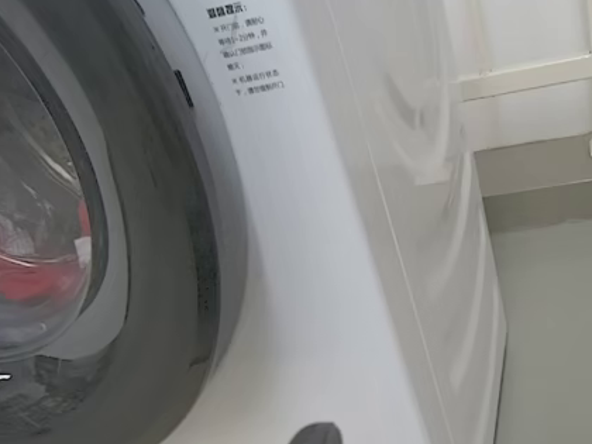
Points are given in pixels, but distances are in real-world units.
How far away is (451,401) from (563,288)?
1.626 ft

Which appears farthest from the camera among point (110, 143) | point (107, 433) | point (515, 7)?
point (515, 7)

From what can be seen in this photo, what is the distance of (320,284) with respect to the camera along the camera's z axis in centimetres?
46.8

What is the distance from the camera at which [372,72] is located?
0.507 m

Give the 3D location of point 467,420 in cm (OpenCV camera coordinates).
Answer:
(15.8, 18.6, 61.5)

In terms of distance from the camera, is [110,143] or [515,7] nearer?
[110,143]

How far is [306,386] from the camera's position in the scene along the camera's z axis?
512 millimetres

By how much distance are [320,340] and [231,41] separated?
200 mm

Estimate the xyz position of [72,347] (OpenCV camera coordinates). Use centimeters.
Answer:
(-15.4, 9.1, 52.5)

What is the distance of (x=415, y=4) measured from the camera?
2.145 ft

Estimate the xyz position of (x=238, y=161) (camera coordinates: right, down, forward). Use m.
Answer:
(-0.032, -0.035, 0.450)

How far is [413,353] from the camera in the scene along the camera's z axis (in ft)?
1.636

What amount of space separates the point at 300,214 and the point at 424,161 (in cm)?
19.6

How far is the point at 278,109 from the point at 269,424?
0.250 metres

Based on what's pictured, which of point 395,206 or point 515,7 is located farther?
point 515,7

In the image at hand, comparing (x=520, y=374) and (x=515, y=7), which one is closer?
(x=520, y=374)

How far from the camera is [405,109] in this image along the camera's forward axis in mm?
569

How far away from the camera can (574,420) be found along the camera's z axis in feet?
2.375

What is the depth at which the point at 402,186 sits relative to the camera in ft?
1.738

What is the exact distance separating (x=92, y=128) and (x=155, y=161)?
0.042 m

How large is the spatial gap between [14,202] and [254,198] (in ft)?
0.851

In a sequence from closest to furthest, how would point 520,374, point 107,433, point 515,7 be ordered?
1. point 107,433
2. point 520,374
3. point 515,7

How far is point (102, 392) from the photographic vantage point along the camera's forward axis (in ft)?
1.683
